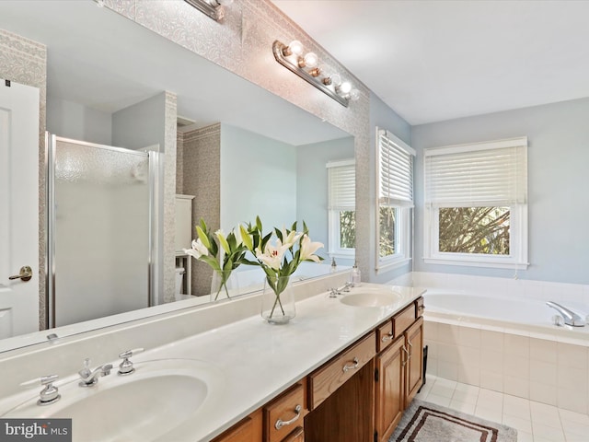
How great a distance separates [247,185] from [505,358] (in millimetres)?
2278

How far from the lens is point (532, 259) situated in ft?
10.6

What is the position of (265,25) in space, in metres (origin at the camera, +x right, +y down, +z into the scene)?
(-0.16, -1.05, 1.74)

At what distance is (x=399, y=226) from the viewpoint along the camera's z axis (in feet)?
11.6

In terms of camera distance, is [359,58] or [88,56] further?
[359,58]

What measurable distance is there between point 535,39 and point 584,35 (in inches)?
10.7

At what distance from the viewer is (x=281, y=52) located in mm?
1830

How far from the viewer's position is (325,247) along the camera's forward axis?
2.27 metres

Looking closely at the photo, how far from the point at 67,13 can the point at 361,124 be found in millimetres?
2145

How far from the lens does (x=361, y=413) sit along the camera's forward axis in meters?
1.59

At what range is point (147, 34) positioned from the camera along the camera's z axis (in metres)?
1.19

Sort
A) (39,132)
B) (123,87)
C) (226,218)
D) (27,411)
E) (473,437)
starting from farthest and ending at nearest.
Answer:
(473,437) > (226,218) > (123,87) > (39,132) > (27,411)

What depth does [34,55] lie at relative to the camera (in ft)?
2.92

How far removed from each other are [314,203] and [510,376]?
192cm

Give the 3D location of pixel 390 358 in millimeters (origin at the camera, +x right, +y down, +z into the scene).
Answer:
(501, 717, 1697)

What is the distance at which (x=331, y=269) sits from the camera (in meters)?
2.28

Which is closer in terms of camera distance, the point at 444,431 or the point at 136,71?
the point at 136,71

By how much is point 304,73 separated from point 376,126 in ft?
3.89

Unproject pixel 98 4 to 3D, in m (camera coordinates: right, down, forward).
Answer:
(-0.63, -0.69, 1.04)

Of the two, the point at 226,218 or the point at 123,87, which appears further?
the point at 226,218

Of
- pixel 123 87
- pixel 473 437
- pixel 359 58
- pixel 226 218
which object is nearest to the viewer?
pixel 123 87

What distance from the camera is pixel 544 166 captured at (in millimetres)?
3166

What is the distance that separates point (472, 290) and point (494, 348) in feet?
3.80
